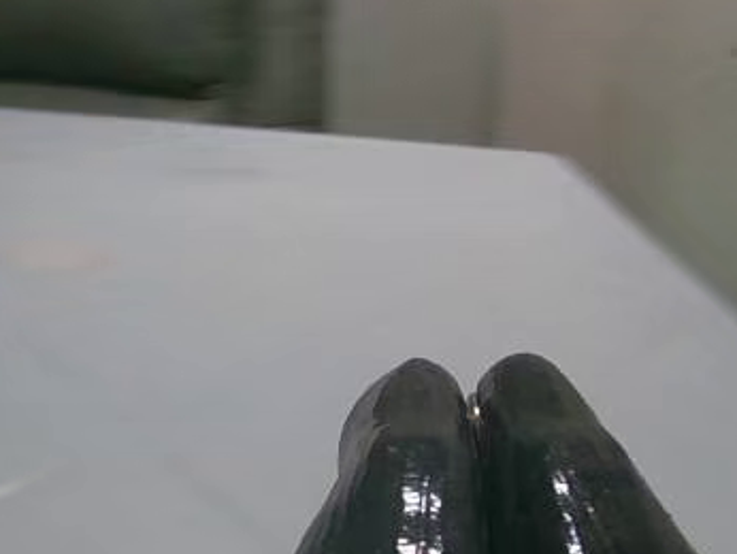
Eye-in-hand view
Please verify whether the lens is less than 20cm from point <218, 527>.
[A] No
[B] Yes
A
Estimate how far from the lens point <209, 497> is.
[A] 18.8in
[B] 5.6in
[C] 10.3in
C
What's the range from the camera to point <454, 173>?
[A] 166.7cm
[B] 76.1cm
B
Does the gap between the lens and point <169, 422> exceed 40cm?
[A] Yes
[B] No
B
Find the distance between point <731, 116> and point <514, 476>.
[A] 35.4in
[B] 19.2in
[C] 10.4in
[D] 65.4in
A
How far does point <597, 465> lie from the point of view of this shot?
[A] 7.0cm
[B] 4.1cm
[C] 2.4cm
A
